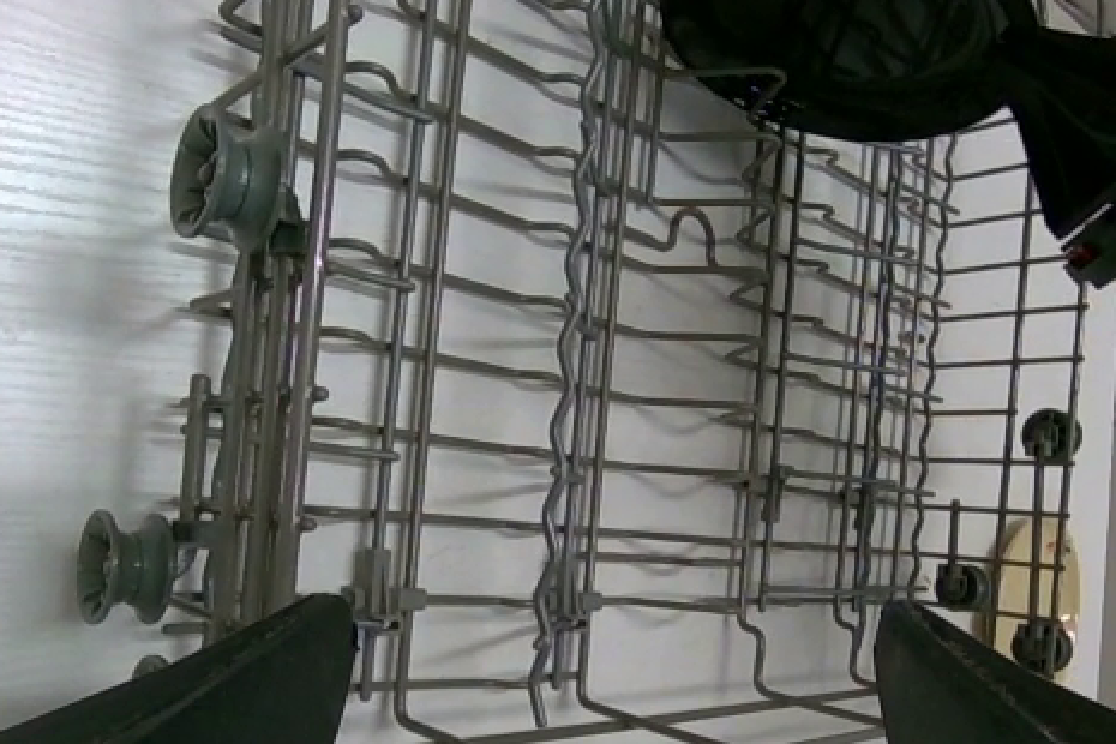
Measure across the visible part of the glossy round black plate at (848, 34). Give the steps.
Actual size ≈ 13.3 cm
Edges: (668, 34), (999, 34)
Size in the image = 999 − 668 = 331 px
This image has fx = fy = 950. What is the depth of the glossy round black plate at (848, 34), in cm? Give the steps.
Distance from the camera = focal length × actual size ÷ size in the image = 950 × 13.3 ÷ 331 = 38.2 cm
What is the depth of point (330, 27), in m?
0.213
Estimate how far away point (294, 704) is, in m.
0.127
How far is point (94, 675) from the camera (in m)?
0.271
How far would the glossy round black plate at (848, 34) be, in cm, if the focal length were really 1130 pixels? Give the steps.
Distance from the camera = focal length × actual size ÷ size in the image = 1130 × 13.3 ÷ 331 = 45.4 cm
